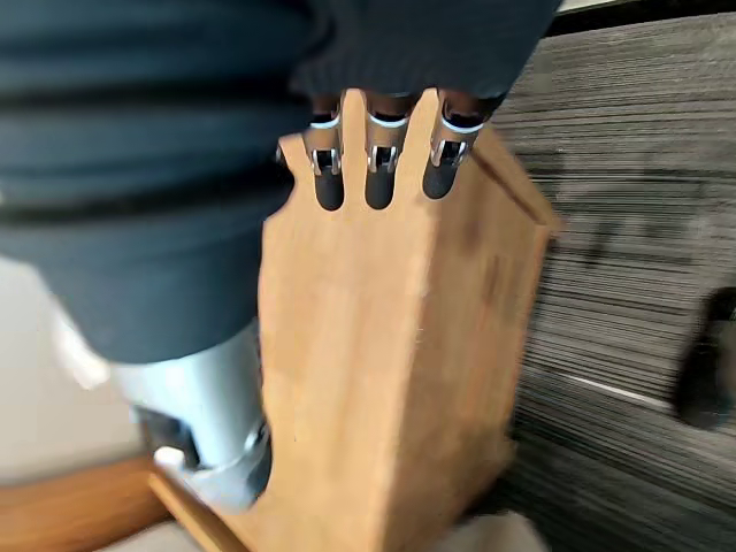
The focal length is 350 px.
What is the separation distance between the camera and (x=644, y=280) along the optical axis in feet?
1.731

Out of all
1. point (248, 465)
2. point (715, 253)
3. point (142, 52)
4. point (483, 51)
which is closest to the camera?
point (142, 52)

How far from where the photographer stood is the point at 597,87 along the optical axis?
1.889ft

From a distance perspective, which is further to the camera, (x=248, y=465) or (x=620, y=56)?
(x=620, y=56)

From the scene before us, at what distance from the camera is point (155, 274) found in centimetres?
6.1

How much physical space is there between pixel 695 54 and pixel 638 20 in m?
0.108

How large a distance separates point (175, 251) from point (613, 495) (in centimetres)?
72.5

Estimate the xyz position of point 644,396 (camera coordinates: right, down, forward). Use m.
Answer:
(0.434, 0.162, 0.525)

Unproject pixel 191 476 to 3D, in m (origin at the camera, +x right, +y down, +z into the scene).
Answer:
(-0.052, 0.058, 0.108)

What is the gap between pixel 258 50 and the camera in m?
0.046

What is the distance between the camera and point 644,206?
1.753 ft

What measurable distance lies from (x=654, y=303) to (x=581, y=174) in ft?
0.772

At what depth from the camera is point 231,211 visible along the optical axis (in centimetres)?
6.2

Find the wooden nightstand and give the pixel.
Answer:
(380, 378)

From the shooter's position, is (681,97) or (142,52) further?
(681,97)

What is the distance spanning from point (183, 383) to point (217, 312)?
0.063 feet

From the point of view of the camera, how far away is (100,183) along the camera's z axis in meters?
0.047

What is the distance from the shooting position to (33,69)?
3.6cm
